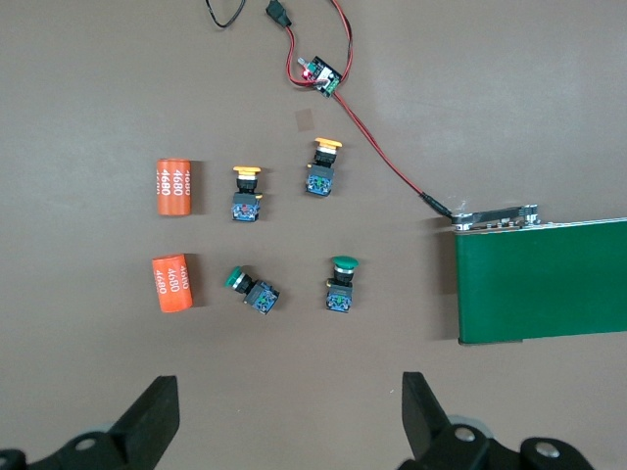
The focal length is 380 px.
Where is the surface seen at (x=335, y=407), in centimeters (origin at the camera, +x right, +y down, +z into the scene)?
(3.1, 27.0, 60.6)

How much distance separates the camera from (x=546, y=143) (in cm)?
53.3

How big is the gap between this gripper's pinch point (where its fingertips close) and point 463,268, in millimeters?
393

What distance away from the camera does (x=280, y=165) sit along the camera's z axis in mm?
560

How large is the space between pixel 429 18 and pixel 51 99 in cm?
55.9

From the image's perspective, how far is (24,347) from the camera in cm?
61.9

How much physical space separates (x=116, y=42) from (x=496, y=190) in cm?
58.9

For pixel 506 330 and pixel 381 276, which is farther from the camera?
pixel 381 276

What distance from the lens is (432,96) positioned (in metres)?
0.532

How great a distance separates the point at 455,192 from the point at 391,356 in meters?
0.269

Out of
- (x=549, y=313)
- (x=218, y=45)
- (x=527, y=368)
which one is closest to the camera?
(x=549, y=313)

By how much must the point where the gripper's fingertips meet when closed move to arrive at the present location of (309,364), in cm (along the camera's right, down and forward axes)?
(-0.1, 13.6, 43.5)

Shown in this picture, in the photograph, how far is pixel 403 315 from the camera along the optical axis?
58.1cm

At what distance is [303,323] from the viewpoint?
1.941 feet

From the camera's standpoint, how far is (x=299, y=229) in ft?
1.877

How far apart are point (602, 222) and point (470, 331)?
0.215 meters

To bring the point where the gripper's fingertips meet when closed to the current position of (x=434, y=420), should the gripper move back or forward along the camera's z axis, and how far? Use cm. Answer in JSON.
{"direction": "back", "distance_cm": 5.0}

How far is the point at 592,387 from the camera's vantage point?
580mm

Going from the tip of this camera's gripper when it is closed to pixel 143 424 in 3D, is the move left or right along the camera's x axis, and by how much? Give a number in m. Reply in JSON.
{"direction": "left", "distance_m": 0.044}

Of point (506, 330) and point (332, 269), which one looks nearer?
point (506, 330)

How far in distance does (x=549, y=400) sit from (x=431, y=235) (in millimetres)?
323

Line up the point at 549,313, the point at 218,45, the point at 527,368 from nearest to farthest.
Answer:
1. the point at 549,313
2. the point at 218,45
3. the point at 527,368

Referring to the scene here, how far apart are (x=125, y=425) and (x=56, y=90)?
2.022 ft

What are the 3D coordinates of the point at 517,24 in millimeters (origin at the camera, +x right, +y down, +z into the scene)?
(274, -292, 512)

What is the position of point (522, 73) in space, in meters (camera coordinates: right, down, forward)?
(0.285, -0.229, 0.521)

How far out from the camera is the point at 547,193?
543 mm
